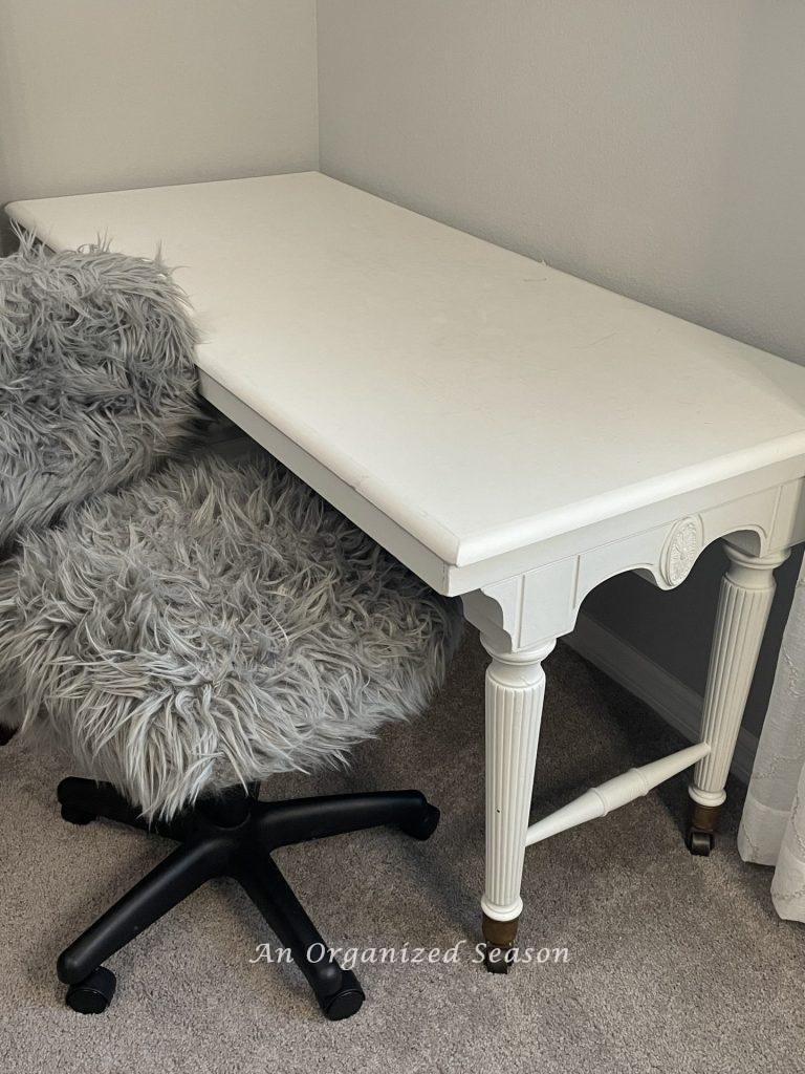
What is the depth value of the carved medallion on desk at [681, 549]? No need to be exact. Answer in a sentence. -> The camera is 2.1 m from the carved medallion on desk at [681, 549].
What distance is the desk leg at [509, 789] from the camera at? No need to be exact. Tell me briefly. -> Close to 2.2 m.
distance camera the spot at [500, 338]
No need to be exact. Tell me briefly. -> Looks like 2.4 m.
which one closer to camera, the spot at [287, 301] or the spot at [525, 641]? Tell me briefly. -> Should be the spot at [525, 641].
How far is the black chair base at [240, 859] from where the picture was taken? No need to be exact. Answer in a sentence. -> It's 2.4 m away.
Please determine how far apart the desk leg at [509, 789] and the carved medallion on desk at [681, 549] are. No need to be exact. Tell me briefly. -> 0.4 m or so.
